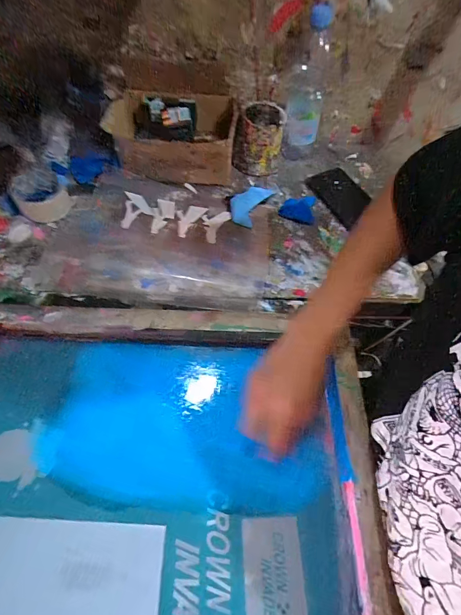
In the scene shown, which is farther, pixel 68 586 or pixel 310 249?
pixel 310 249

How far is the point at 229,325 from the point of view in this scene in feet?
1.421

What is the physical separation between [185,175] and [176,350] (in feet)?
1.080

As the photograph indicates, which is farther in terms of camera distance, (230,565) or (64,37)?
(64,37)

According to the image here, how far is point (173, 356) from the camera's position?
0.445 metres

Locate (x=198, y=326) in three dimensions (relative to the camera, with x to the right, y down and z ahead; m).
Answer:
(-0.042, 0.025, 0.432)

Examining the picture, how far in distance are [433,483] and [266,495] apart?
182 millimetres

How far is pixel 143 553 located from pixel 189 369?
19.8 cm

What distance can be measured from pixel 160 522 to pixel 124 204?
0.472 metres

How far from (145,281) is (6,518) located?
324mm

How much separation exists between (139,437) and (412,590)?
29.4 centimetres

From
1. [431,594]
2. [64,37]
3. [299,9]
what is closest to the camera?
[431,594]

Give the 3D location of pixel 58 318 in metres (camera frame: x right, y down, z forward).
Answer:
(-0.221, 0.015, 0.431)

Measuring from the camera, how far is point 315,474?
0.372 metres

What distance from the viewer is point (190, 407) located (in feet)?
1.367

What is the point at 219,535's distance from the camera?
34.8 cm

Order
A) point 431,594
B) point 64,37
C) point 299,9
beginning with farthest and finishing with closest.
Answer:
point 64,37 → point 299,9 → point 431,594

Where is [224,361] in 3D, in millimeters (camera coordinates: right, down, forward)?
(-8, 70, 436)

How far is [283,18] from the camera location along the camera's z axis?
49.0 centimetres

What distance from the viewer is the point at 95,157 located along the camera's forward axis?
581 millimetres

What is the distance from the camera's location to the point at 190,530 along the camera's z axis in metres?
0.349

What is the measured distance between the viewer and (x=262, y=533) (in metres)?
0.351

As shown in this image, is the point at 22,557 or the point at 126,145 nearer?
the point at 22,557
